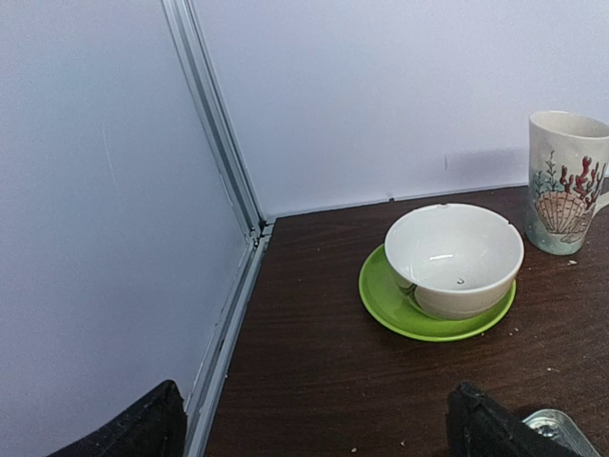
(1) To blur out the shell-printed mug for privacy, which half of the image can stay sharp, right or left?
a: left b: right
Solution: a
(2) Which direction in the camera image, right or left, would you advise sending the gripper so it ends up farther from the shell-printed mug?
a: left b: right
Solution: a
